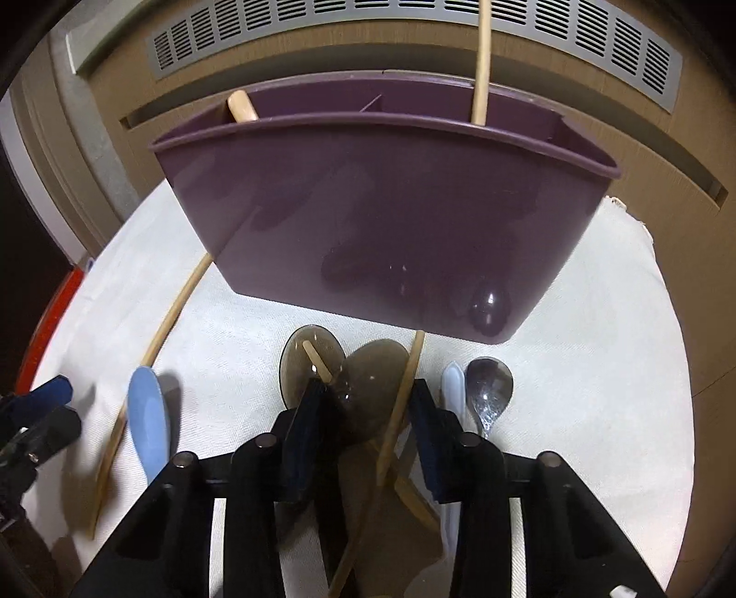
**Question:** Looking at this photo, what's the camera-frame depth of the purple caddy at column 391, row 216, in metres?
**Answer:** 0.089

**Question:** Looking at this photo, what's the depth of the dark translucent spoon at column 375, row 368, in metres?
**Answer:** 0.123

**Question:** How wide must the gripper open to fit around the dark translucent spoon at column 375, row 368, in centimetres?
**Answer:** 2.7

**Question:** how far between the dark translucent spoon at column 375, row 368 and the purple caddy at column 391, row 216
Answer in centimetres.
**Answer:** 6.5

